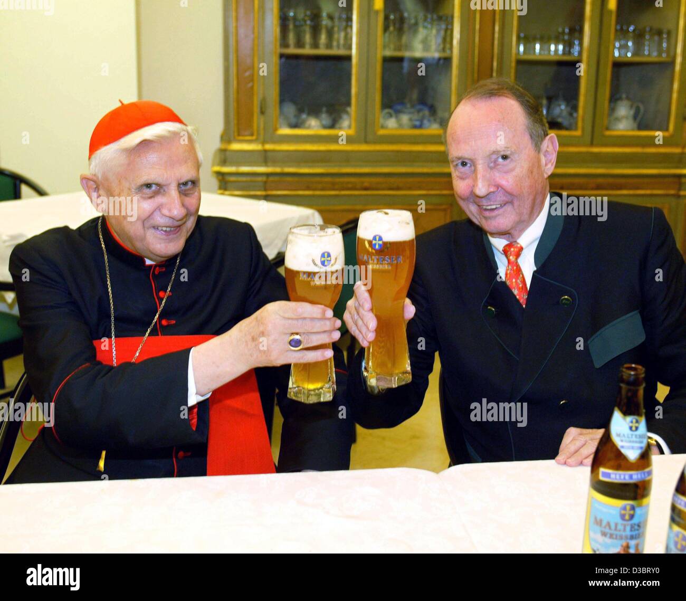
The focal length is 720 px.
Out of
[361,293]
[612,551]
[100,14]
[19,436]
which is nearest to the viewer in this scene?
[612,551]

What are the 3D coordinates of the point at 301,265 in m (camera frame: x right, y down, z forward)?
(-0.07, -0.06, 1.20)

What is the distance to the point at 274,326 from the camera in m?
1.23

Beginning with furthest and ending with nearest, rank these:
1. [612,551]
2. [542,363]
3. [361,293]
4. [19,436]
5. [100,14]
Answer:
[100,14] → [19,436] → [542,363] → [361,293] → [612,551]

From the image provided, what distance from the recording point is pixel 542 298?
1583mm

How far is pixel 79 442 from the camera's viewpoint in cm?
135

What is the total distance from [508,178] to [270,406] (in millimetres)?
776

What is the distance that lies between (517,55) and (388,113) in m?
0.87

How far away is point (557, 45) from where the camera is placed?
4500mm

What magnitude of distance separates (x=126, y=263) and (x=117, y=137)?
0.30 metres

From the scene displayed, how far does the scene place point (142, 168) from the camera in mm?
1521

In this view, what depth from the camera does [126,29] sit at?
14.1 feet

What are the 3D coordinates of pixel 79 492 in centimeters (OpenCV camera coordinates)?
(-38, 28, 106)

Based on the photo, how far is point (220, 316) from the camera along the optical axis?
1.70 meters

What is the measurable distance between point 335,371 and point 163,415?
1.57ft

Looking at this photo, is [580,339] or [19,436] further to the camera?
[19,436]

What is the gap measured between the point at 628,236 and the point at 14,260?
54.2 inches

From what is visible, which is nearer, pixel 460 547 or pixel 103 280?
pixel 460 547

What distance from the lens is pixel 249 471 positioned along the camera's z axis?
157 cm

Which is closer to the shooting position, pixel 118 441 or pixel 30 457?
pixel 118 441

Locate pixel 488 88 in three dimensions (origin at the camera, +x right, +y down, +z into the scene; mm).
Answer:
(323, -469, 1604)

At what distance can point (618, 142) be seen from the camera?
457 centimetres

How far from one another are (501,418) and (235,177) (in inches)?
119
